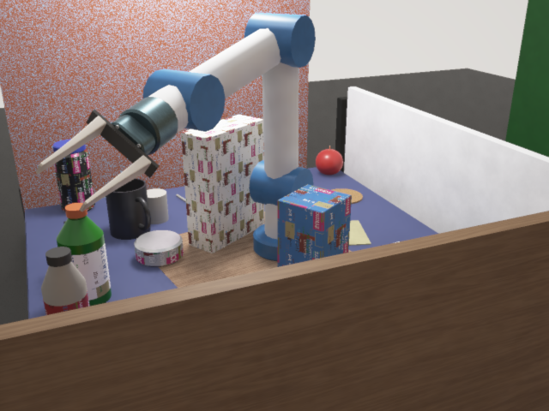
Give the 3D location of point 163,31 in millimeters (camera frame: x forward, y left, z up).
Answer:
(1374, 268, 421)

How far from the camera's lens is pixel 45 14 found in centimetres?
126.3

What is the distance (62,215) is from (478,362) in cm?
89.7

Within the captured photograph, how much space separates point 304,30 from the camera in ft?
2.878

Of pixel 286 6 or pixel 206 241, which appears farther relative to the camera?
pixel 286 6

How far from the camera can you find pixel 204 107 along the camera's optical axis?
0.782 metres

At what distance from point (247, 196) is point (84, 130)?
18.34 inches

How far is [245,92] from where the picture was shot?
151.3 centimetres

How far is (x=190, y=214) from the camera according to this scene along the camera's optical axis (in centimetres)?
104.2

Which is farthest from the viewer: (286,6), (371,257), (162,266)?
(286,6)

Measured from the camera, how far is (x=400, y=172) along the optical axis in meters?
1.286

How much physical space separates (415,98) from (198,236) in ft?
14.972

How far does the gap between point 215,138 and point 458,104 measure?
176.02 inches

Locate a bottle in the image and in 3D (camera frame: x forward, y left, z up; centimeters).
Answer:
(87,252), at (84.2, 27.7, -6.9)

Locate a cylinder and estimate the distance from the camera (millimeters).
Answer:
(158, 205), 1144 millimeters

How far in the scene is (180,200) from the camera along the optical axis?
1272 mm

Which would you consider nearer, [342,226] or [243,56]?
[342,226]

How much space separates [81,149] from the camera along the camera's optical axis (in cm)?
116.8

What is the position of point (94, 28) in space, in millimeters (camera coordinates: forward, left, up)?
(1313, 414, 408)
